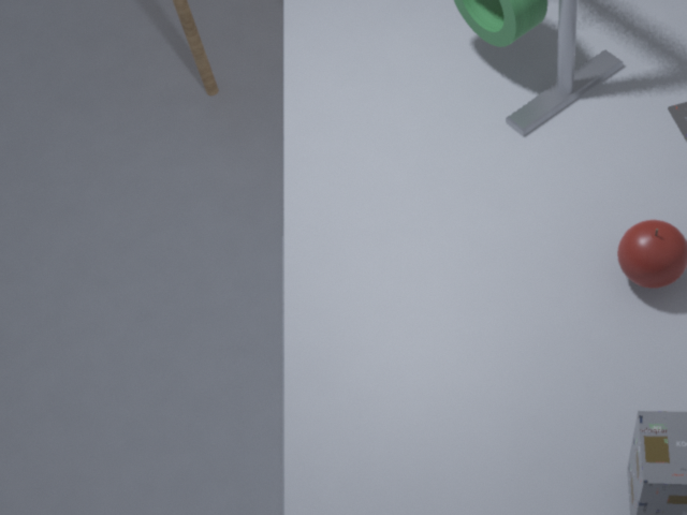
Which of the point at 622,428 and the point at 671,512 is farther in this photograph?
the point at 622,428

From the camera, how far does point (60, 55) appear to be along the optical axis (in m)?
2.397

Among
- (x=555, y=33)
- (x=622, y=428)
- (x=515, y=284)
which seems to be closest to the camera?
(x=622, y=428)

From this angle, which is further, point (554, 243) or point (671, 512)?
point (554, 243)

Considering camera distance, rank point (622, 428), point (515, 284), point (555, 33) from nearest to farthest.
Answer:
point (622, 428)
point (515, 284)
point (555, 33)

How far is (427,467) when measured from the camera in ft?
3.239

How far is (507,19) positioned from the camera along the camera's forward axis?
3.758 ft

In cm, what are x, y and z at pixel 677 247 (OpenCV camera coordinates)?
(33.2, -1.0, 101.8)

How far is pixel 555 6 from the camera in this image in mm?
1318

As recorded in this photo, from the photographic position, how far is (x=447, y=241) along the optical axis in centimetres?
113.4

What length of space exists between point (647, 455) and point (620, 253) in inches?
10.48

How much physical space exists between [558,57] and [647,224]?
0.816 feet

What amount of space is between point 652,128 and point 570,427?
0.393 meters

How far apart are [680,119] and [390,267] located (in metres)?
0.381

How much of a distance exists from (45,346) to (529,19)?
1181 millimetres

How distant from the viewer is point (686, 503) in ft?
2.781

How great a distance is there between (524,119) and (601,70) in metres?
0.118

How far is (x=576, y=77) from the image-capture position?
1228 millimetres

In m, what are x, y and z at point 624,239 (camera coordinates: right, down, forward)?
(0.285, -0.018, 1.041)

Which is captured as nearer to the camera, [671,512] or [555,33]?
[671,512]

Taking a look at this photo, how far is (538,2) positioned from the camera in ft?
3.736

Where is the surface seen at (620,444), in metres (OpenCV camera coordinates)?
(0.263, 0.177, 0.971)

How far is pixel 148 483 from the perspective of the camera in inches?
68.46
